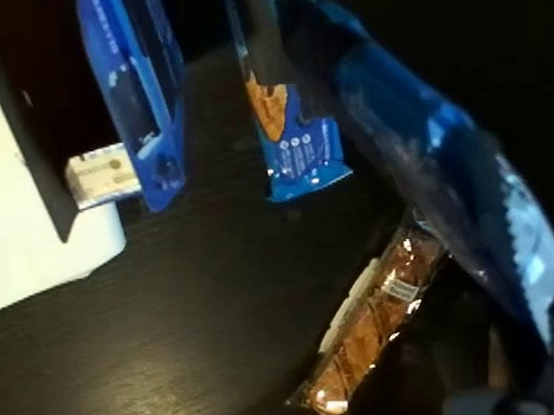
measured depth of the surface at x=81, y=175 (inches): 12.3
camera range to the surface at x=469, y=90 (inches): 18.9
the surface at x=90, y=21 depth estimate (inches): 10.7
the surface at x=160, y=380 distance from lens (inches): 20.9
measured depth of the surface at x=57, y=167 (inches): 12.1
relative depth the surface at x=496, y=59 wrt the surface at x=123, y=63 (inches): 7.3
